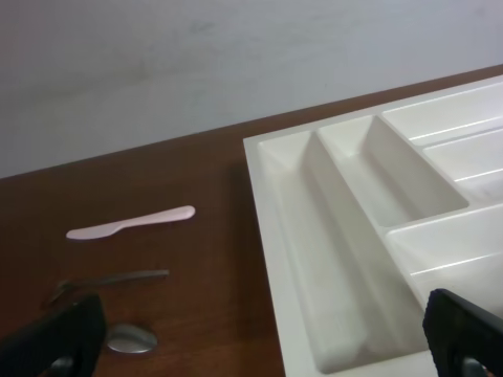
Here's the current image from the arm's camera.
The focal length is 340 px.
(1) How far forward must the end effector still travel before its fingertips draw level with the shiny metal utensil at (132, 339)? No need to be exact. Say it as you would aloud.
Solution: thirteen centimetres
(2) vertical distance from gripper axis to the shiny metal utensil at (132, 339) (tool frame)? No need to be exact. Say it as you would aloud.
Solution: down: sixteen centimetres
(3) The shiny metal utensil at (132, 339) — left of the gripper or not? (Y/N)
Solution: Y
